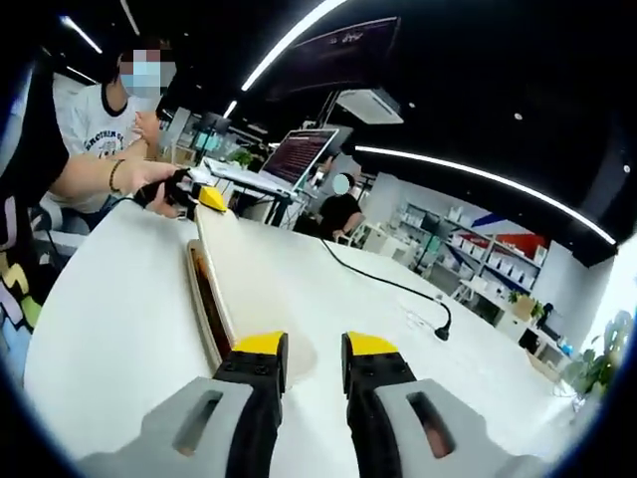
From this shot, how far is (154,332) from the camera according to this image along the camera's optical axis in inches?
4.93

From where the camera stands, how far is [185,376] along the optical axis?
10.6cm

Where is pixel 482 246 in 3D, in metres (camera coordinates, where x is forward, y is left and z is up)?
(3.567, -3.705, -0.198)

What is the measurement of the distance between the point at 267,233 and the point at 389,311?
36.1cm

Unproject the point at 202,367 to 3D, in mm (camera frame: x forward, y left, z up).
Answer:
(123, 88, -102)

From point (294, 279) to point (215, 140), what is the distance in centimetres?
398.4

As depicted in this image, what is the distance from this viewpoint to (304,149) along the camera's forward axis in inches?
26.05

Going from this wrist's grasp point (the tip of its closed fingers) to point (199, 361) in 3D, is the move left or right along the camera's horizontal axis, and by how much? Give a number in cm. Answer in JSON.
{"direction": "left", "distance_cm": 10.4}

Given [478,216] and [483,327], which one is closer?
[483,327]

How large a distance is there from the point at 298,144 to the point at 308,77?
293mm

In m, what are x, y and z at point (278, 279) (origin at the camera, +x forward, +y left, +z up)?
(0.334, 0.060, -0.068)

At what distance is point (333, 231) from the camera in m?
2.297

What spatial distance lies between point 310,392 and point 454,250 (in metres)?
5.095

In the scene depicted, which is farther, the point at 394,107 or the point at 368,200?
the point at 368,200

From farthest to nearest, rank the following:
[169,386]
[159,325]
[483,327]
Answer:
[483,327]
[159,325]
[169,386]

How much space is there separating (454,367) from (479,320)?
0.593 metres

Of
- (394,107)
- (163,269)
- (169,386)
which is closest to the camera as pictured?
(169,386)

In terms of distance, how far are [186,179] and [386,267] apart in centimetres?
75.2

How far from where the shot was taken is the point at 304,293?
329 millimetres

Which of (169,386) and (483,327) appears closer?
(169,386)

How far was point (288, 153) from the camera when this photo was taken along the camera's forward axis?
0.733m

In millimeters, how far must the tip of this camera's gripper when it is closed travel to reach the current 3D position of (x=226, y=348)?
98

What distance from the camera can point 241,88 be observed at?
155.53 inches

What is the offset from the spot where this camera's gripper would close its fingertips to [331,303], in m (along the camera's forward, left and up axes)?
(0.206, -0.016, -0.053)

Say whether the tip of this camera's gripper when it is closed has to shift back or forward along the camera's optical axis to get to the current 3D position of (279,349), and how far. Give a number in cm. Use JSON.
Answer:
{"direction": "back", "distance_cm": 4.1}

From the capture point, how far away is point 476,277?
90.98 inches

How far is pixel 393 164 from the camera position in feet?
17.174
